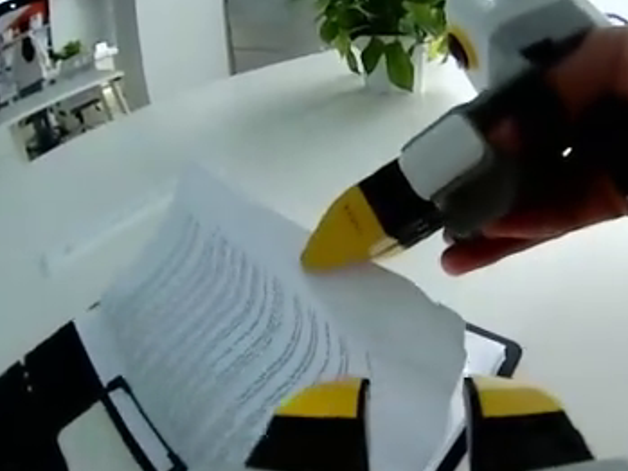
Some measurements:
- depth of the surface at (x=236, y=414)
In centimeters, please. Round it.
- Roughly 21 centimeters.
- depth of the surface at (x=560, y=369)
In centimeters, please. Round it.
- Roughly 21 centimeters.
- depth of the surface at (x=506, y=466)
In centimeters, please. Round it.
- Roughly 6 centimeters.
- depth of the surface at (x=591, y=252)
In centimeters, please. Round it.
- Roughly 29 centimeters.
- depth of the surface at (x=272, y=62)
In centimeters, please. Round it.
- Roughly 319 centimeters.
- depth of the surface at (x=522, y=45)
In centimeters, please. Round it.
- Roughly 13 centimeters.
